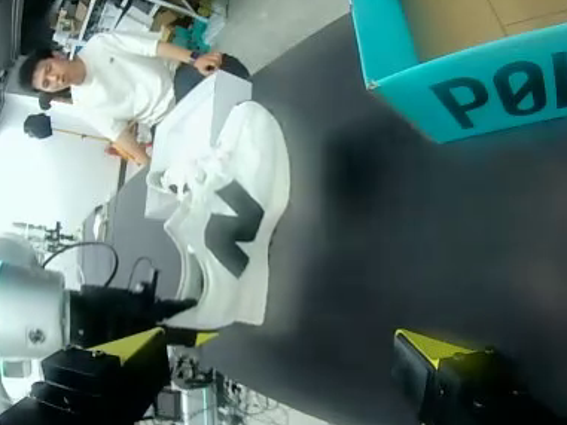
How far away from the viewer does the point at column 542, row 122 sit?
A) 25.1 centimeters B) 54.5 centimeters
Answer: A)
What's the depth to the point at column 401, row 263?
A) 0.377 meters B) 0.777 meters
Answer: A)
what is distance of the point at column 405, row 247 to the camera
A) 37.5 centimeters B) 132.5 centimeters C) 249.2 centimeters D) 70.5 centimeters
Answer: A)
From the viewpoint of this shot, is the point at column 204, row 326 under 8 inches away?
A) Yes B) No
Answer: B)
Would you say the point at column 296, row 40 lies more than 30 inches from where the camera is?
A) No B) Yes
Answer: B)
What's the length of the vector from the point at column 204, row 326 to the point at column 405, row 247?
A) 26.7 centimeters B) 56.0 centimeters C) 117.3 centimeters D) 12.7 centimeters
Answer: A)
